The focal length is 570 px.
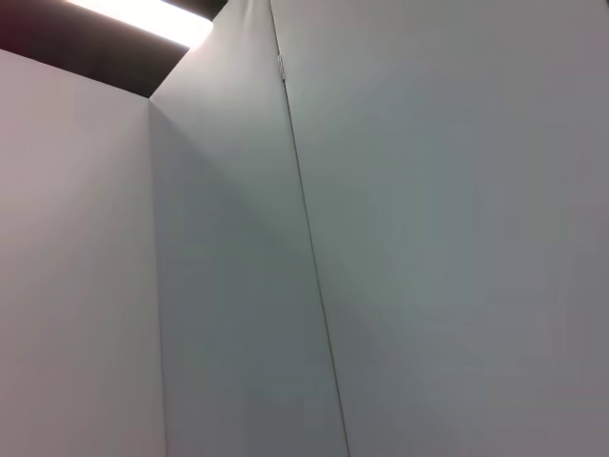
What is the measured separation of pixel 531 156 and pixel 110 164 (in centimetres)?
77.2

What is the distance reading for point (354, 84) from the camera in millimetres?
697

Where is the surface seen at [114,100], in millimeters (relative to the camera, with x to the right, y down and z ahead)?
(-373, -246, 1104)

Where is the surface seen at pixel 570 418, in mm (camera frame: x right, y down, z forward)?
(199, 144, 446)

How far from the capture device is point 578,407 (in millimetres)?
443

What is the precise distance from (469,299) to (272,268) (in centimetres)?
31.1

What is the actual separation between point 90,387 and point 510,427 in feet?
2.063

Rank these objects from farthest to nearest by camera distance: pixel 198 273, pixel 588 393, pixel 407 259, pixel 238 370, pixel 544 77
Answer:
pixel 198 273 > pixel 238 370 > pixel 407 259 > pixel 544 77 > pixel 588 393

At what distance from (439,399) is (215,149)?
1.847 feet

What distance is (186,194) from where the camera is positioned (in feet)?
3.257

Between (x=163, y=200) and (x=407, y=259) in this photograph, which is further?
(x=163, y=200)

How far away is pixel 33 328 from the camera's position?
846 millimetres

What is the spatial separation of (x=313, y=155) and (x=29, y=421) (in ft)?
1.730

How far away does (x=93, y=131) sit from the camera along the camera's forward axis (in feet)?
3.424

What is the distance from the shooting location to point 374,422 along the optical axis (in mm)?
592

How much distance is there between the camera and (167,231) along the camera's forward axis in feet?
3.352

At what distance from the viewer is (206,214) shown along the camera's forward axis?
3.052ft

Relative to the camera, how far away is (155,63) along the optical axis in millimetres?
2901

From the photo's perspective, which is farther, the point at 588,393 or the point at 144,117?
the point at 144,117

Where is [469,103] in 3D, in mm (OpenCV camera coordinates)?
(154, -123, 564)

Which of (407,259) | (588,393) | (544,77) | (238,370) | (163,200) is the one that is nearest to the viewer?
(588,393)

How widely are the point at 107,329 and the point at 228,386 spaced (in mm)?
244

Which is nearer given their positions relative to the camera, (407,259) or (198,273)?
(407,259)
